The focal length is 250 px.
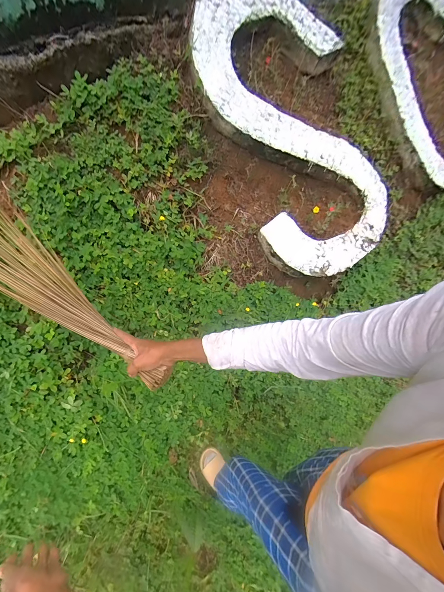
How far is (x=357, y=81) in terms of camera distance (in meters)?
1.442

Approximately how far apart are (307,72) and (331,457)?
1515mm

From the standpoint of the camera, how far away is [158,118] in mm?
1043

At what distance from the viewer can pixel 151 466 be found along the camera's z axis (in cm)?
91.7

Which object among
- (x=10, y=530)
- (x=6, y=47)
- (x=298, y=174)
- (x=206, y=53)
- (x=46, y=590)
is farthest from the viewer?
(x=298, y=174)

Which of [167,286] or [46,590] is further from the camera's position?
[167,286]

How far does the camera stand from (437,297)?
253 millimetres

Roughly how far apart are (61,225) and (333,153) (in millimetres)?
1188

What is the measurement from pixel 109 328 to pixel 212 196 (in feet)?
2.763

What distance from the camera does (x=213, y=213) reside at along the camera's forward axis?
3.907 ft

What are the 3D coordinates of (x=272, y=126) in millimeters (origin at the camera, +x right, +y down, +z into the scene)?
(183, -652, 1171)

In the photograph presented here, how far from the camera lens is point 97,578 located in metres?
0.776

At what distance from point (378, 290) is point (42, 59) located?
1784mm

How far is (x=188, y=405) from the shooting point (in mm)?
1065

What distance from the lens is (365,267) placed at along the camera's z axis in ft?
5.013

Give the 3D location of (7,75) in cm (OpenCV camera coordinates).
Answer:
(-71.3, -70.3, 87.3)

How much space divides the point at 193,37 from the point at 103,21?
324 mm

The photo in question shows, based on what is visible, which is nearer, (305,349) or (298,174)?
(305,349)

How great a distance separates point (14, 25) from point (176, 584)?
1.997m

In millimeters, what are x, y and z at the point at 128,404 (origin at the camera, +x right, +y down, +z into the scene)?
(-380, 444, 924)

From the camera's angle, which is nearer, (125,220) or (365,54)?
(125,220)

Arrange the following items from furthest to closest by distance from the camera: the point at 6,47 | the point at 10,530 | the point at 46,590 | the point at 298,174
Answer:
the point at 298,174 → the point at 6,47 → the point at 10,530 → the point at 46,590

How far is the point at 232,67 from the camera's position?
3.719 ft
